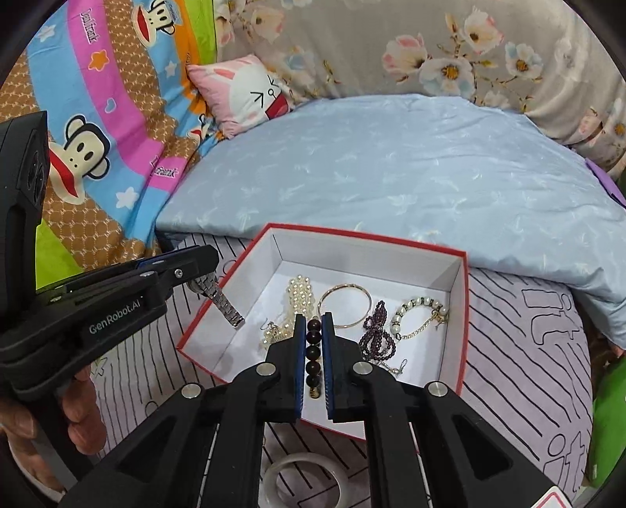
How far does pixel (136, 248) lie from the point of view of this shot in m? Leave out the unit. 0.393
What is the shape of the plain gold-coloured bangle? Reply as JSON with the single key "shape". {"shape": "round"}
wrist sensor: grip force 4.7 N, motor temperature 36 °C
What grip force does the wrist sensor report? The wrist sensor reports a grip force of 4.7 N.
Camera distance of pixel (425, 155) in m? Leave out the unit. 0.421
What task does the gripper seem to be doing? Sorting jewellery
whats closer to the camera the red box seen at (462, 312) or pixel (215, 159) red box seen at (462, 312)
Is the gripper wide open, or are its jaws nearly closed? The gripper's jaws are nearly closed.
